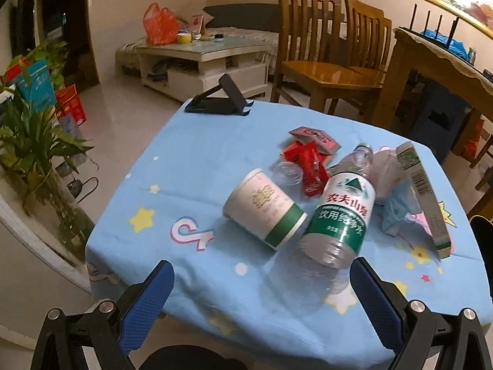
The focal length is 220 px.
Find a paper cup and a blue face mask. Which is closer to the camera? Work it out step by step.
Paper cup: at (265, 208), depth: about 20.9 cm
Blue face mask: at (397, 211), depth: about 23.6 cm
Compare the depths: 20.9 < 23.6
Closer: paper cup
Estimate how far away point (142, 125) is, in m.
1.25
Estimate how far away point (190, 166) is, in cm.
32.4
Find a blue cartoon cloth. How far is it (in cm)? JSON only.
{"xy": [196, 155], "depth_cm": 34.3}
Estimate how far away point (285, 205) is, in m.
0.21
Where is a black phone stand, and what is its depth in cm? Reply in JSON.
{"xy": [224, 99], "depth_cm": 44.8}
